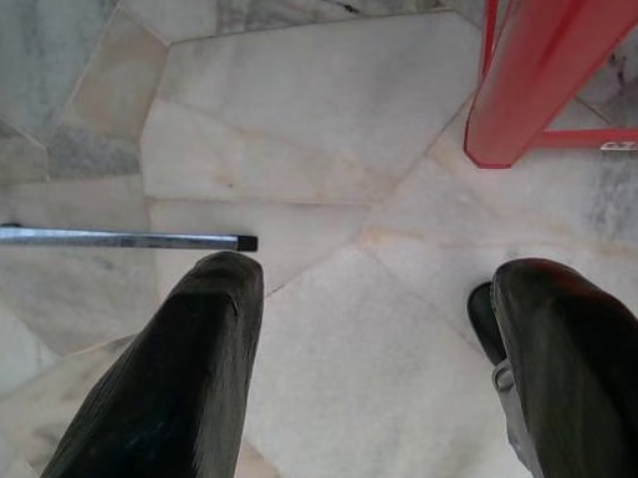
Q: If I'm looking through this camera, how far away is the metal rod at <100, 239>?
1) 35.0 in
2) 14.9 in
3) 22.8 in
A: 3)
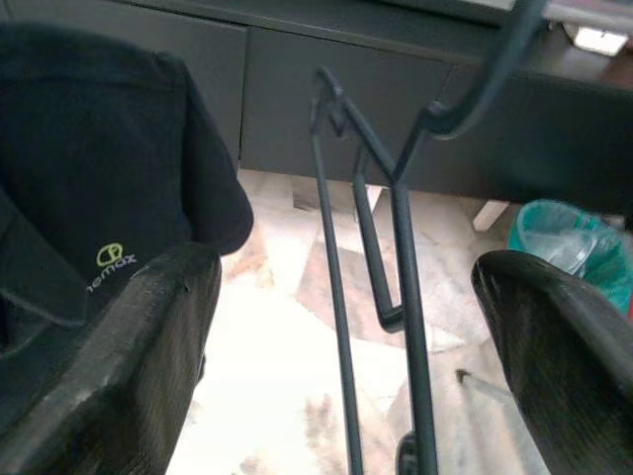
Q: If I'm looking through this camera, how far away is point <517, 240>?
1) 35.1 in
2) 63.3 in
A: 1)
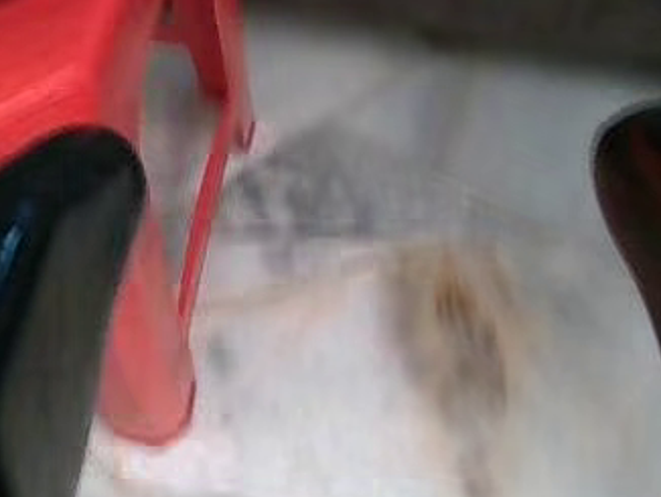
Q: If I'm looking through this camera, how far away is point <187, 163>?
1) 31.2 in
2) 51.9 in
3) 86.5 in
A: 1)
